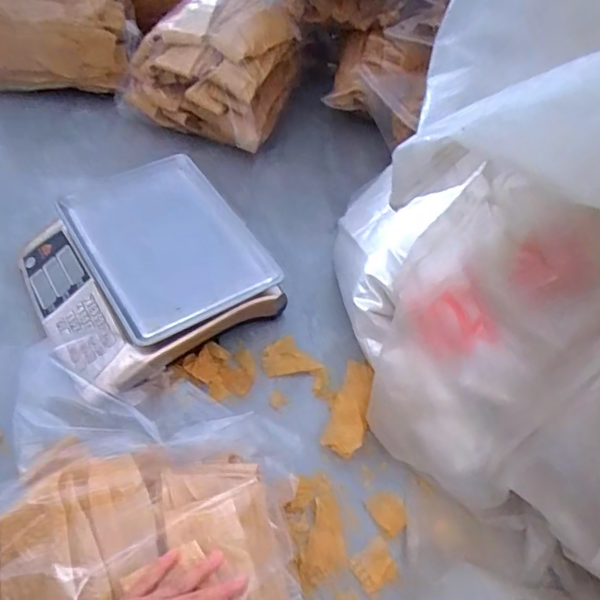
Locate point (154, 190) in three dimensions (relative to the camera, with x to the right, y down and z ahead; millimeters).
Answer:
(-250, -187, 848)

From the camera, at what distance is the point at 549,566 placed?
2.029 ft

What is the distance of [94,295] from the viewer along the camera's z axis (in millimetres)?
734

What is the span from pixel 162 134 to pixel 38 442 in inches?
27.87

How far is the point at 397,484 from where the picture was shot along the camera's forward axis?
0.679 m

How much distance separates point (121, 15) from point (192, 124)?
0.288 meters

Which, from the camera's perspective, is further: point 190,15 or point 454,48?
point 190,15

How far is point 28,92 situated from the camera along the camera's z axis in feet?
3.612

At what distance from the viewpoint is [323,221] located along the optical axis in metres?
1.018

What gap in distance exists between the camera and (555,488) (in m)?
0.547

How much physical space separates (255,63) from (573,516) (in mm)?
911

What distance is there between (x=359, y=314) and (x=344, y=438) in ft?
0.589

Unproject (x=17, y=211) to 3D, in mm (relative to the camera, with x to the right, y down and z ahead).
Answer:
(-510, -159, 886)

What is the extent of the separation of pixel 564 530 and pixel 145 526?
0.447 m

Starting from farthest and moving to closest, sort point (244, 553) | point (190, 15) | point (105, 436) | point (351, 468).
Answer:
point (190, 15) > point (351, 468) > point (105, 436) > point (244, 553)

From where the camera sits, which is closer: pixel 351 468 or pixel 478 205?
pixel 478 205

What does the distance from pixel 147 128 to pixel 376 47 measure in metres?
0.508

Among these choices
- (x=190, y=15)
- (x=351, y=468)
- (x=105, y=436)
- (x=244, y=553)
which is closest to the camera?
(x=244, y=553)

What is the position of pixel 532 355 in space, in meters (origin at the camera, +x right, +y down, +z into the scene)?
(0.296, 0.071, 0.640)

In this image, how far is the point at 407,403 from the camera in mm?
658

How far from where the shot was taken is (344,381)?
2.513 ft

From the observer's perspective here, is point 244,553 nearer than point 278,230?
Yes

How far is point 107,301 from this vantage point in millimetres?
717
